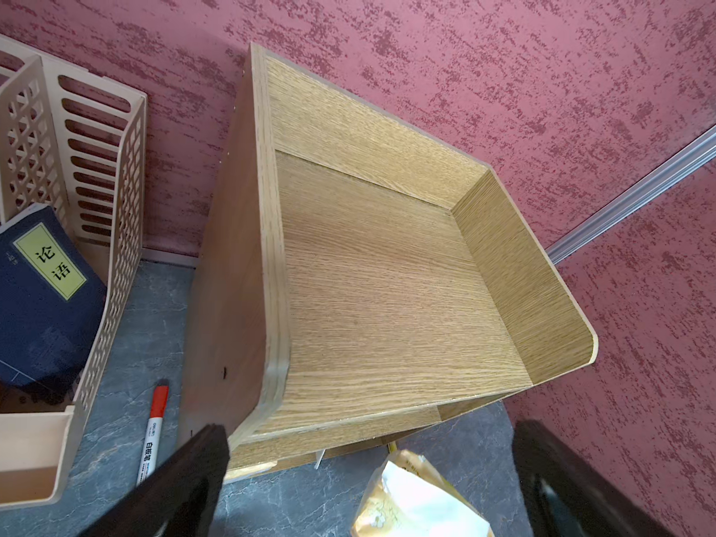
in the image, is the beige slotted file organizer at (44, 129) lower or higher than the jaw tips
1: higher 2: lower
1: higher
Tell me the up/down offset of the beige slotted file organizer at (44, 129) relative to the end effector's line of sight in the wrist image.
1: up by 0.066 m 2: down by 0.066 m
1: up by 0.066 m
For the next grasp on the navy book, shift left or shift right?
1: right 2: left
2: left
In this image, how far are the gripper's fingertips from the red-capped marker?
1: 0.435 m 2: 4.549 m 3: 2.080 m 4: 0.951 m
1: 0.435 m
